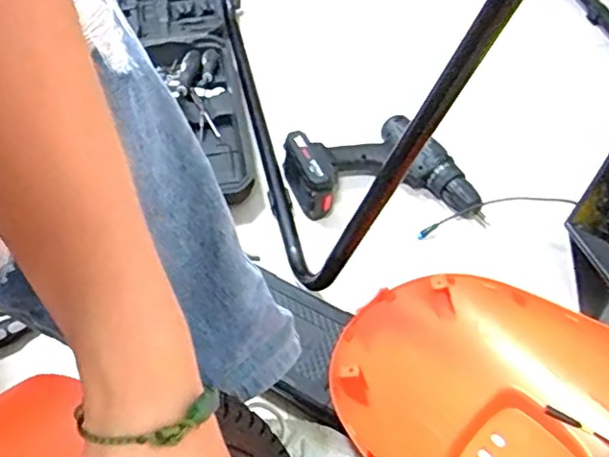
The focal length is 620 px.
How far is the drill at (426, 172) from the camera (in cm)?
83.7
